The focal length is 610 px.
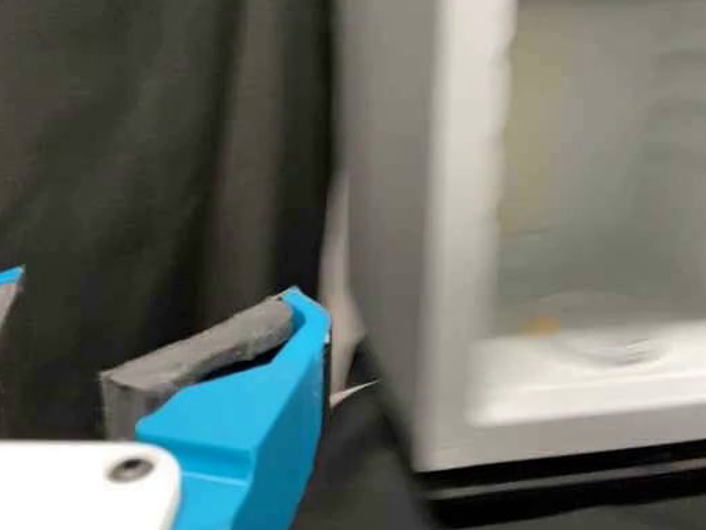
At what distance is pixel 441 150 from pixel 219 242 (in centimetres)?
35.8

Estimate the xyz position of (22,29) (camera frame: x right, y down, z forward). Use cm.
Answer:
(-25.2, -18.0, 45.3)

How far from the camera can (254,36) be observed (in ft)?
1.853

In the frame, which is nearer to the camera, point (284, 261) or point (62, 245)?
point (62, 245)

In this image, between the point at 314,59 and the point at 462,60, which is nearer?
the point at 462,60

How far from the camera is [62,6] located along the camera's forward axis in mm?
466

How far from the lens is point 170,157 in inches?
21.95

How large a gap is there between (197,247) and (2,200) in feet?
0.585

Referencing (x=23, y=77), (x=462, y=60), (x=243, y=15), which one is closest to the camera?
(x=462, y=60)

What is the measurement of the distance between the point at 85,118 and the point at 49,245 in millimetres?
110

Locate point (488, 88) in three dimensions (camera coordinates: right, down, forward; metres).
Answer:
(0.060, -0.079, 0.276)

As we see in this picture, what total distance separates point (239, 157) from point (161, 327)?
0.596 ft

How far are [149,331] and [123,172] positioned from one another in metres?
0.153

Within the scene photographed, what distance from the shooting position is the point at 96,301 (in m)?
0.541

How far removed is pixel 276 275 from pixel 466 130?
0.383 m

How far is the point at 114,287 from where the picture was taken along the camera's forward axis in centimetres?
55.0

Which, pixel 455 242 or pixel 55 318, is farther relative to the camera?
pixel 55 318

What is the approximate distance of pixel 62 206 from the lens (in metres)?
0.502

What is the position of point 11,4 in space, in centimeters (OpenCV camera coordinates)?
(-25.7, -19.6, 44.5)

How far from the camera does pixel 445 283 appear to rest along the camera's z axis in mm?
311

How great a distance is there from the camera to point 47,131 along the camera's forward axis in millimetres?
480

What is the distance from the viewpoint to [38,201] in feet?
1.605

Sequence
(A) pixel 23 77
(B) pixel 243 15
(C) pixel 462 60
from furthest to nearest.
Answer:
(B) pixel 243 15
(A) pixel 23 77
(C) pixel 462 60
